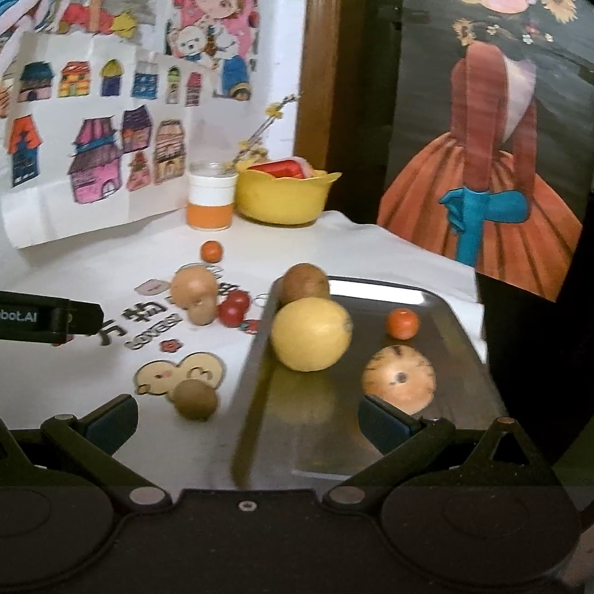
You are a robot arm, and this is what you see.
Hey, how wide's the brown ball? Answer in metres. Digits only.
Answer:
0.029
